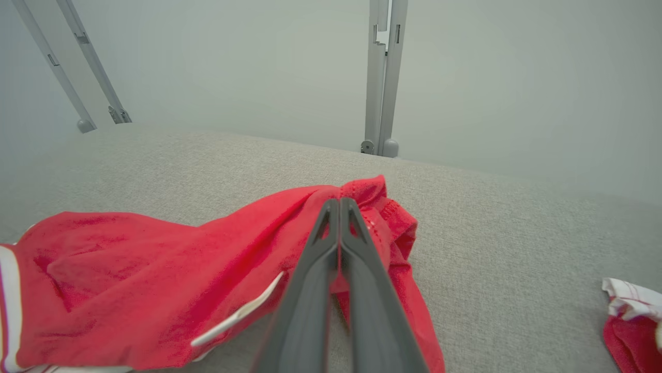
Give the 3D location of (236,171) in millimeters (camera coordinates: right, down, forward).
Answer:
(-127, -17, 352)

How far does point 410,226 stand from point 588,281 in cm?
19.2

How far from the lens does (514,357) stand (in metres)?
0.163

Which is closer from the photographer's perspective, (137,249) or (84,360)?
(84,360)

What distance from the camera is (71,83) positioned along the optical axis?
2.842 feet

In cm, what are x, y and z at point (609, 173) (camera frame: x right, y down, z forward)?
(60.1, -2.2, 51.8)

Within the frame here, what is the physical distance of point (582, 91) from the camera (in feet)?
1.524

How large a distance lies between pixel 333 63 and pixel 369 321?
0.635 metres

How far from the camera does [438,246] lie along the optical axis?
23.7 cm

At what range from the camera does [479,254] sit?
0.230 m

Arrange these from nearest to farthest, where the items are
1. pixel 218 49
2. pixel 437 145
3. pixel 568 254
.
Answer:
pixel 568 254, pixel 437 145, pixel 218 49

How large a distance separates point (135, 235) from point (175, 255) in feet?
0.250

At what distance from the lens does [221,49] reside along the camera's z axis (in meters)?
0.697

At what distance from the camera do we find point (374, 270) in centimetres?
7.1

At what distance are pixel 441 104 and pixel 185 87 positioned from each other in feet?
2.528

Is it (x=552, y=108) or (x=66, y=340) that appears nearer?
(x=66, y=340)

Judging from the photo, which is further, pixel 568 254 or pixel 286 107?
pixel 286 107

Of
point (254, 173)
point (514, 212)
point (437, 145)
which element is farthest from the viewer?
point (437, 145)

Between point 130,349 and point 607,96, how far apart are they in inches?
29.86

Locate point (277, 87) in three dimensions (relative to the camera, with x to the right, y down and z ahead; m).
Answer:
(-0.139, -0.262, 0.700)

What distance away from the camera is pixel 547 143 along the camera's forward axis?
538mm

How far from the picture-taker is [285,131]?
2.547 feet

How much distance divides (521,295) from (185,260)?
0.847 feet
